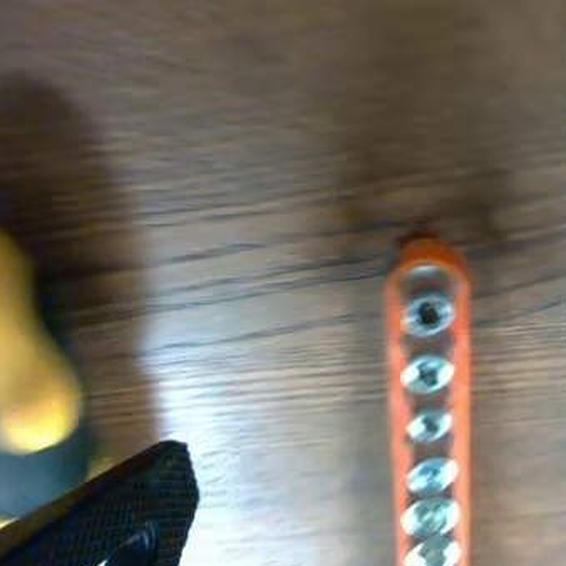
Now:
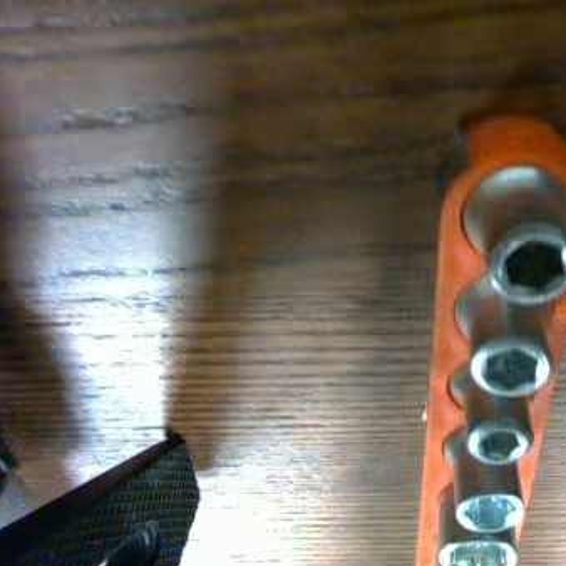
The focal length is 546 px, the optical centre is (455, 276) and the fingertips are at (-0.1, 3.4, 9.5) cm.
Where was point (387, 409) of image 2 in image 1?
[371, 427]
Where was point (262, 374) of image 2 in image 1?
[286, 406]
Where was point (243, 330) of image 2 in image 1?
[275, 376]
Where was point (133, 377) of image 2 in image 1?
[199, 415]
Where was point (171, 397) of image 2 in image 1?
[223, 429]
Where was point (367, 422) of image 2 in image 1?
[357, 440]
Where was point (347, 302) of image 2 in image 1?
[340, 352]
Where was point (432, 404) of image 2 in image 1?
[396, 413]
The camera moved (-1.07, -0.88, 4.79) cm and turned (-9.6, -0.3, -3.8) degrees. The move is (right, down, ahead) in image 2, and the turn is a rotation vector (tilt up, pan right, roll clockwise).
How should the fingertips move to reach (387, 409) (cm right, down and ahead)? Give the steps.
Same point in image 1: (371, 427)
Lens distortion: small
Corrected for the turn = (371, 427) rotated by (9.6, 0.3, 3.8) degrees = (370, 326)
Disparity in y = 326 − 409 = -83 px
Pixels from centre = 326 − 276 = 50 px
Depth = (focal length × move down − pixels from centre × move ahead) / disparity = (546 × (-0.88) − 50 × 4.79) / (-83) = (-480.48 − 239.5) / (-83) = -719.98 / (-83) = 8.7 cm
Right of the camera = (x − centre x) × depth / focal length = (387 − 455) × 8.7 / 546 = -1.1 cm
Down from the camera = (y − centre y) × depth / focal length = (409 − 276) × 8.7 / 546 = 2.1 cm
Offset = (right, down, depth) − fingertips = (-1.1, 2.1, 8.7) − (-0.1, 3.4, 9.5) = (-1.0, -1.3, -0.8) cm
Between the fingers? maybe
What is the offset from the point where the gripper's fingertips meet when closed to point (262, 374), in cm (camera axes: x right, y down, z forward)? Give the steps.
Same point in image 1: (286, 406)
Lens distortion: small
Corrected for the turn = (286, 406) rotated by (9.6, 0.3, 3.8) degrees = (288, 301)
Disparity in y = 301 − 374 = -73 px
Pixels from centre = 301 − 276 = 25 px
Depth = (focal length × move down − pixels from centre × move ahead) / disparity = (546 × (-0.88) − 25 × 4.79) / (-73) = (-480.48 − 119.75) / (-73) = -600.23 / (-73) = 8.2 cm
Right of the camera = (x − centre x) × depth / focal length = (262 − 455) × 8.2 / 546 = -2.9 cm
Down from the camera = (y − centre y) × depth / focal length = (374 − 276) × 8.2 / 546 = 1.5 cm
Offset = (right, down, depth) − fingertips = (-2.9, 1.5, 8.2) − (-0.1, 3.4, 9.5) = (-2.8, -1.9, -1.3) cm
Between the fingers? no
